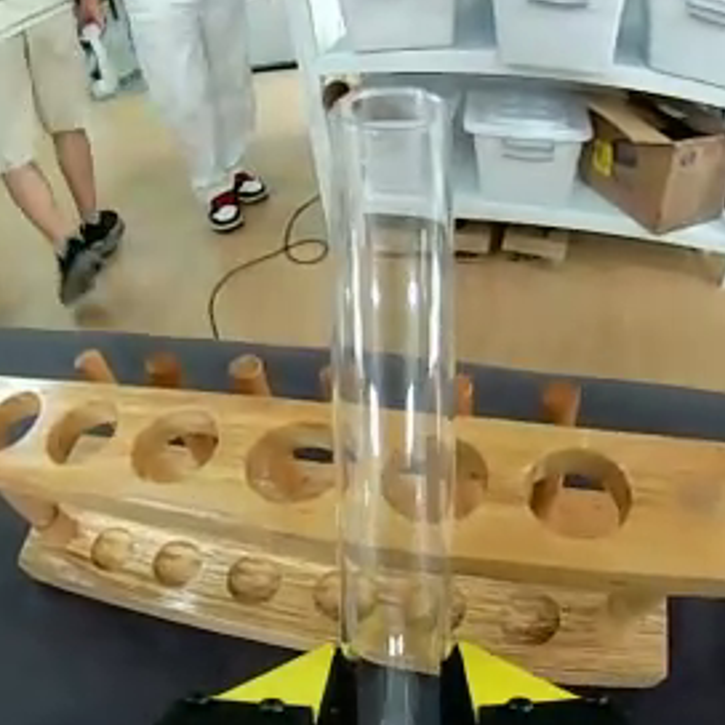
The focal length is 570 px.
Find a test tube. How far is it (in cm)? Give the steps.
Pixel: (390, 222)
Endpoints: (339, 522), (451, 519)
Apparent span = √((451 - 339)² + (522 - 519)²) = 112 px
Real span ≈ 2.0 cm
Depth = focal length × real span / apparent span = 570 × 2.0 / 112 = 10.2 cm
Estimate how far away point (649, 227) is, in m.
1.267
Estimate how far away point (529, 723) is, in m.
0.075
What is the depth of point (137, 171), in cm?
203.4
